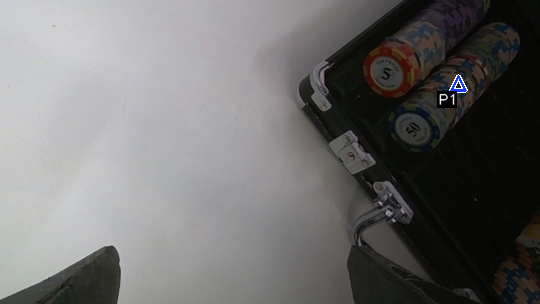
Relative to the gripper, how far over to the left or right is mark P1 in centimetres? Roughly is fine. Right 16 cm
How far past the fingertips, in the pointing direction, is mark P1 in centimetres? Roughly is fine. 18 cm
